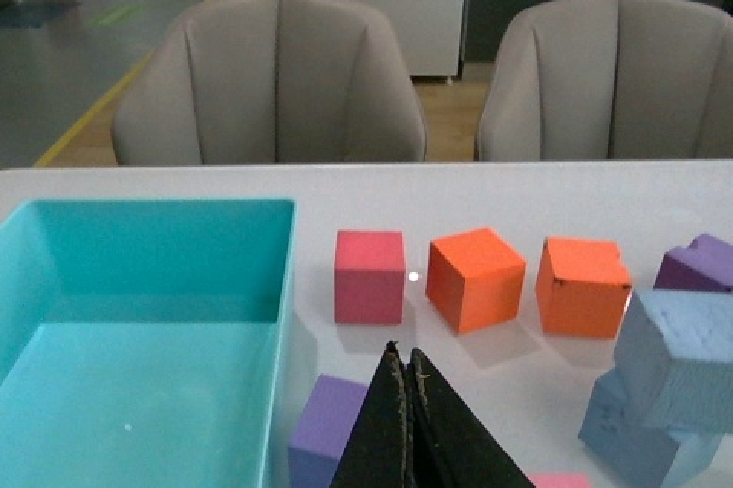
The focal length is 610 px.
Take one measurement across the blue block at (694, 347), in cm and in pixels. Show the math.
Real span ≈ 8.1 cm
Endpoints: (690, 429), (697, 293)
Span in the image = sqrt((697 - 690)^2 + (429 - 293)^2) = 136 px
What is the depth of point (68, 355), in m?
0.51
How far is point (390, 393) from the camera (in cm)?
8.5
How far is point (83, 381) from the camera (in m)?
0.48
